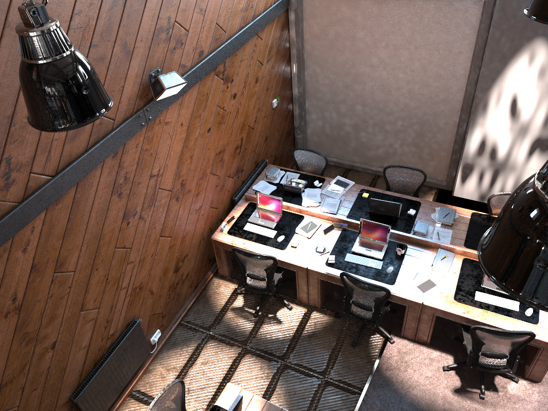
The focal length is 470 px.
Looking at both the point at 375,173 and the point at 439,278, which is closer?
the point at 439,278

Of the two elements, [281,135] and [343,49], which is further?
[281,135]

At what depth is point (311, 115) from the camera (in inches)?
317

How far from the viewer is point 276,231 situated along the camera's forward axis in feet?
20.3

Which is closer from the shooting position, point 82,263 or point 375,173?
point 82,263

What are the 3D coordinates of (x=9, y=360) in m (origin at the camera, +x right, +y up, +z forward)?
(-2.14, -1.25, 3.84)

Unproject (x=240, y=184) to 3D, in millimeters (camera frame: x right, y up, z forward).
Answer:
(-486, 299, 6898)

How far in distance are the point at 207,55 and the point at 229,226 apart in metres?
2.21

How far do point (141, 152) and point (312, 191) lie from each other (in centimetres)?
278

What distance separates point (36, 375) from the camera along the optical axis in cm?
415

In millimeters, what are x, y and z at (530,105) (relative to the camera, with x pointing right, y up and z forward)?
(3264, 1279, 6050)

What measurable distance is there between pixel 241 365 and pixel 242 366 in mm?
14

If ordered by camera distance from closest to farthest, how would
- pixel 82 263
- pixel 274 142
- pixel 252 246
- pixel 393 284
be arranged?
pixel 82 263
pixel 393 284
pixel 252 246
pixel 274 142

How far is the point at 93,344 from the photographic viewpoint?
15.6 feet

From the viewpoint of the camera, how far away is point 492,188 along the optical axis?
703 centimetres

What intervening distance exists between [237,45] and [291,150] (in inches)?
115

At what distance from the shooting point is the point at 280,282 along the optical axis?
21.0 feet

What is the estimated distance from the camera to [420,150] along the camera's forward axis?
24.8 ft

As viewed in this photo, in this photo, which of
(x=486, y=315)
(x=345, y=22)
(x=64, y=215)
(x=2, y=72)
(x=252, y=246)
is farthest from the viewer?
(x=345, y=22)

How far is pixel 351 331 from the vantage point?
5863mm

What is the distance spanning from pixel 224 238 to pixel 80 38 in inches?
124

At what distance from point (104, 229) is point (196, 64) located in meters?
2.06

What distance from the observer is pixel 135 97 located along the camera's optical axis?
4452mm
